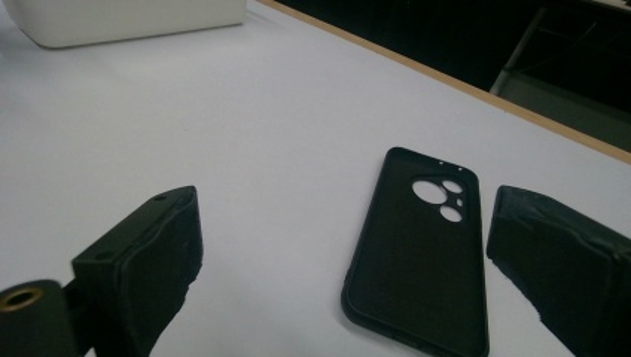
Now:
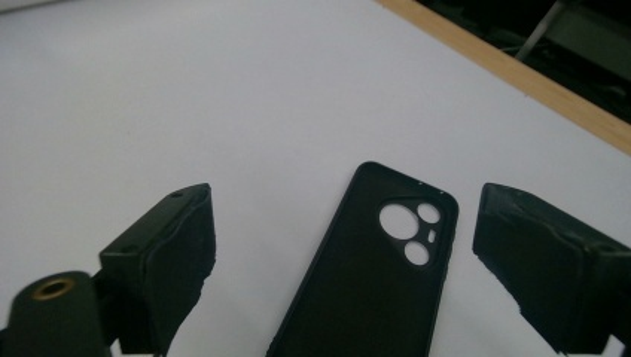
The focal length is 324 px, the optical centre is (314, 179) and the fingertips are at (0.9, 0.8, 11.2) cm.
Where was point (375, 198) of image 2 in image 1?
[406, 175]
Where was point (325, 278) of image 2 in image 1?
[379, 230]
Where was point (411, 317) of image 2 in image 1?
[460, 258]
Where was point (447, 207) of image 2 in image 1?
[467, 181]
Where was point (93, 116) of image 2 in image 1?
[153, 117]
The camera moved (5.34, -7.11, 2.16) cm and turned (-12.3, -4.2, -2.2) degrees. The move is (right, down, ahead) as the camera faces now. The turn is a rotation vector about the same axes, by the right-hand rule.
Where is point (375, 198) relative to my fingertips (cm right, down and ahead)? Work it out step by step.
In image 1: (406, 175)
Lens distortion: small
With the camera's turn undone = (406, 175) rotated by (12.3, 4.2, 2.2) degrees = (437, 107)
Disparity in y = 107 - 198 = -91 px
Pixels from centre = 107 - 179 = -72 px
Depth = (focal length · move down - pixels from centre · move ahead) / disparity = (324 · (-7.11) - (-72) · 2.16) / (-91) = (-2303.64 - (-155.52)) / (-91) = -2148.12 / (-91) = 23.6 cm
Right of the camera = (x - centre x) · depth / focal length = (375 - 314) · 23.6 / 324 = 4.4 cm
Down from the camera = (y - centre y) · depth / focal length = (198 - 179) · 23.6 / 324 = 1.4 cm
Offset = (right, down, depth) - fingertips = (4.4, 1.4, 23.6) - (0.9, 0.8, 11.2) = (3.5, 0.6, 12.4) cm
Would the fingertips close on that exact spot? no
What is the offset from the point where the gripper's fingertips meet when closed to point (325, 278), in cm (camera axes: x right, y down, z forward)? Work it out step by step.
In image 1: (379, 230)
Lens distortion: small
With the camera's turn undone = (379, 230) rotated by (12.3, 4.2, 2.2) degrees = (403, 163)
Disparity in y = 163 - 278 = -115 px
Pixels from centre = 163 - 179 = -16 px
Depth = (focal length · move down - pixels from centre · move ahead) / disparity = (324 · (-7.11) - (-16) · 2.16) / (-115) = (-2303.64 - (-34.56)) / (-115) = -2269.08 / (-115) = 19.7 cm
Right of the camera = (x - centre x) · depth / focal length = (325 - 314) · 19.7 / 324 = 0.7 cm
Down from the camera = (y - centre y) · depth / focal length = (278 - 179) · 19.7 / 324 = 6.0 cm
Offset = (right, down, depth) - fingertips = (0.7, 6.0, 19.7) - (0.9, 0.8, 11.2) = (-0.2, 5.2, 8.5) cm
Would the fingertips close on that exact spot? no
